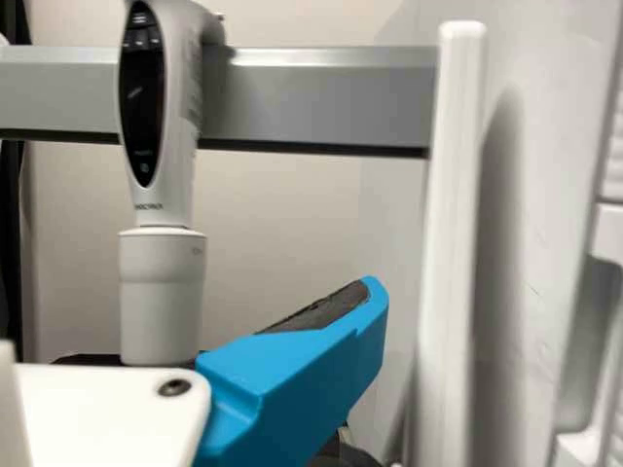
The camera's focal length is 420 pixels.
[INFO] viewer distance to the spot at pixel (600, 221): 152 millimeters
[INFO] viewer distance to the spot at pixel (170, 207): 179 millimeters
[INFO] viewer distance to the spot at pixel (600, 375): 149 millimeters
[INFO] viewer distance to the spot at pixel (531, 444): 180 millimeters
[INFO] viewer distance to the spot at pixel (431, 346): 171 millimeters
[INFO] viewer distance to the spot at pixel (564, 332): 166 millimeters
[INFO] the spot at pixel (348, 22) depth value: 891 millimeters
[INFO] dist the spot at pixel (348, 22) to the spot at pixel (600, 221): 859 millimeters
